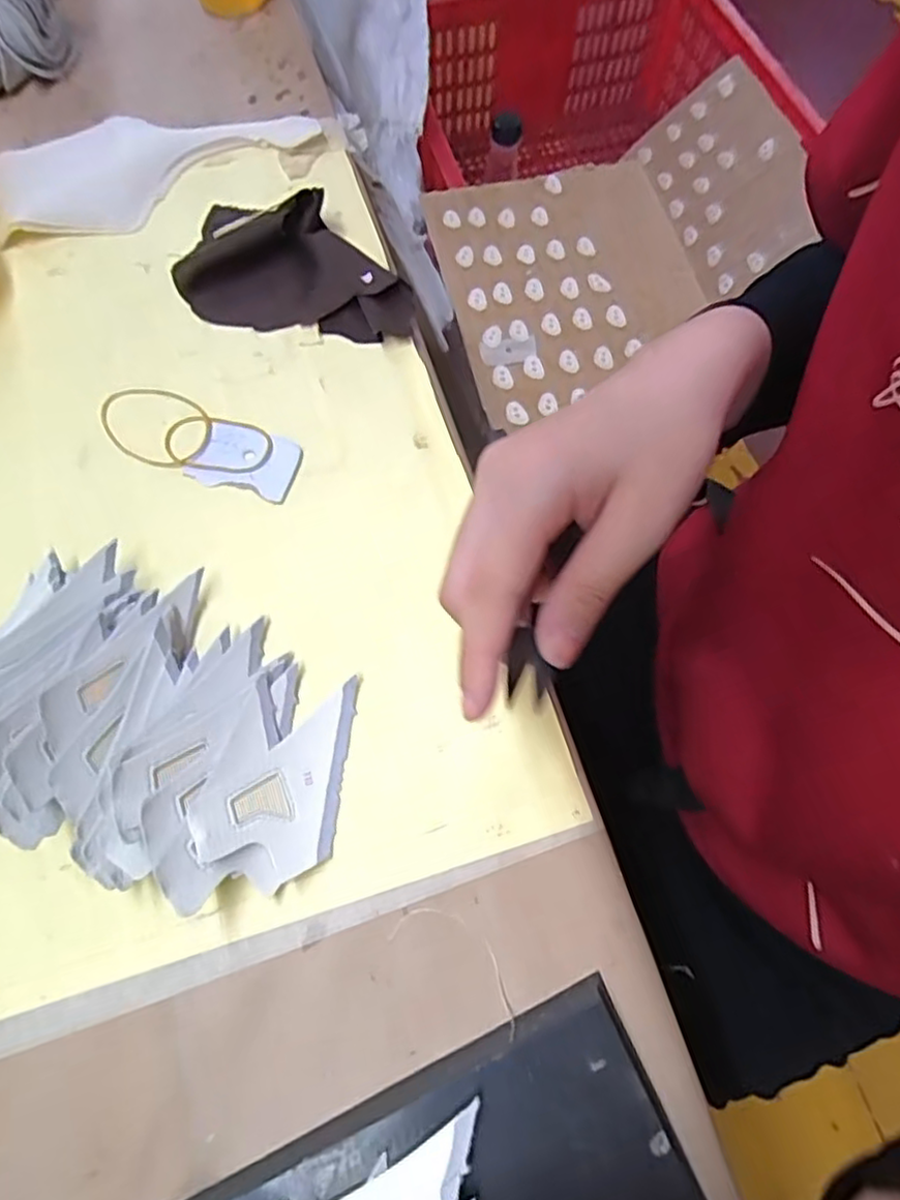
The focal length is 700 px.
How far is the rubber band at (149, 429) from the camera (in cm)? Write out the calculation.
Endpoints: (100, 424), (212, 424)
Real size ≈ 5.8 cm
Apparent size = 212 - 100 = 112 px
Depth = focal length * real size / apparent size = 700 * 5.8 / 112 = 36.2 cm
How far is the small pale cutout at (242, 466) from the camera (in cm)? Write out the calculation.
Endpoints: (189, 459), (292, 487)
Real size ≈ 5.4 cm
Apparent size = sqrt((292 - 189)^2 + (487 - 459)^2) = 107 px
Depth = focal length * real size / apparent size = 700 * 5.4 / 107 = 35.3 cm
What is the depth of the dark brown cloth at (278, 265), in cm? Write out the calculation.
Endpoints: (171, 269), (412, 297)
Real size ≈ 13.8 cm
Apparent size = sqrt((412 - 171)^2 + (297 - 269)^2) = 243 px
Depth = focal length * real size / apparent size = 700 * 13.8 / 243 = 39.8 cm
